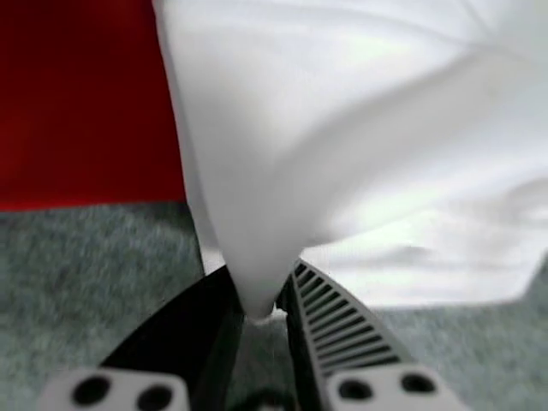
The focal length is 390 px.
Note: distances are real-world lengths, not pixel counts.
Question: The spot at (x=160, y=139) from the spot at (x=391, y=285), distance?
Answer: The actual distance between the spot at (x=160, y=139) and the spot at (x=391, y=285) is close to 10.4 centimeters.

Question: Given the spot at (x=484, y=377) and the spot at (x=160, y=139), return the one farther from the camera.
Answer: Of the spot at (x=484, y=377) and the spot at (x=160, y=139), the one sitting further away is the spot at (x=484, y=377).

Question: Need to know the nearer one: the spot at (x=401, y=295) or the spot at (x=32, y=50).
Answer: The spot at (x=401, y=295) and the spot at (x=32, y=50) differ in depth, and the closer of them is the spot at (x=32, y=50).

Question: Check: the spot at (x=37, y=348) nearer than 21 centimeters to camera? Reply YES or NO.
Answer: YES.

